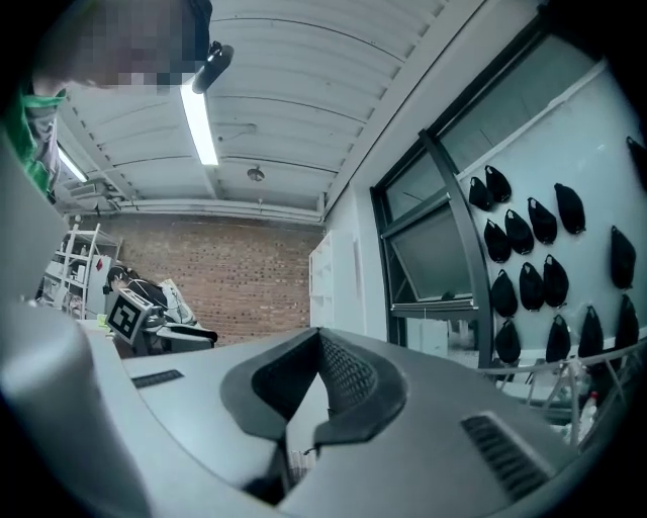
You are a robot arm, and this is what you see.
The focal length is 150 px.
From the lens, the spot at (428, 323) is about 120.0 centimetres away.
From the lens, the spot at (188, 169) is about 168.3 centimetres away.
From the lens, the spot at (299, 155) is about 176.6 centimetres away.
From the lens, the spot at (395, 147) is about 128.9 centimetres away.
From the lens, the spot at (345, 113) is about 123.4 centimetres away.
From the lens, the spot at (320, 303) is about 218.7 centimetres away.
